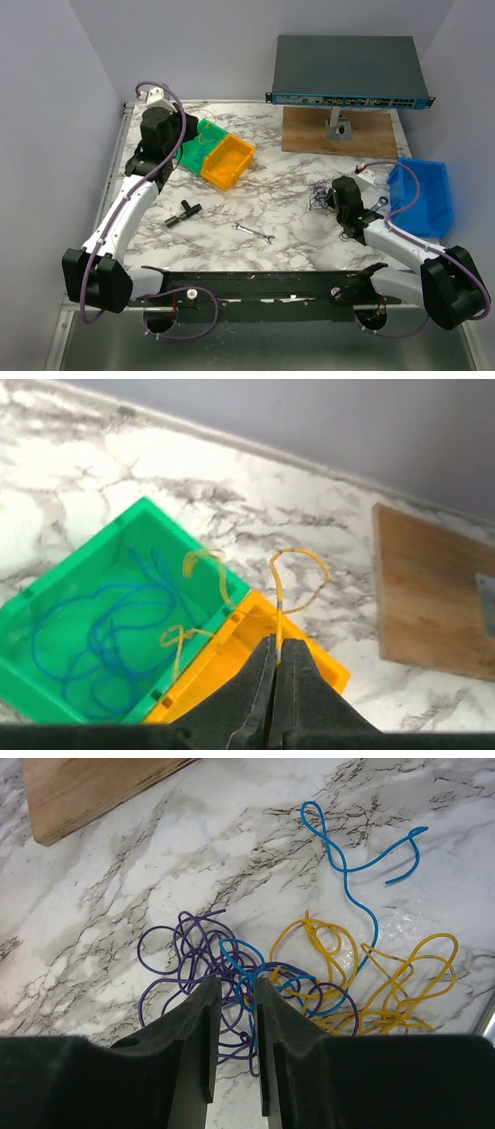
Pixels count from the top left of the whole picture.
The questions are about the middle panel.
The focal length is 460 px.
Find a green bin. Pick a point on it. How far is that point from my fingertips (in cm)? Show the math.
Where the fingertips would meet: at (284, 651), depth ≈ 14.9 cm
Green bin: at (14, 646), depth ≈ 35.6 cm
Forward = object depth - fingertip depth = 35.6 - 14.9 = 20.7 cm
Right of the fingertips ≈ -22.1 cm
Down from the fingertips ≈ 2.3 cm
Straight-line distance = sqrt(forward^2 + right^2 + down^2) = sqrt(20.7^2 + (-22.1)^2 + 2.3^2) = 30.4 cm
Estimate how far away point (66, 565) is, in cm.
33.3
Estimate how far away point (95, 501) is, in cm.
44.8
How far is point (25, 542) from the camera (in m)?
0.401
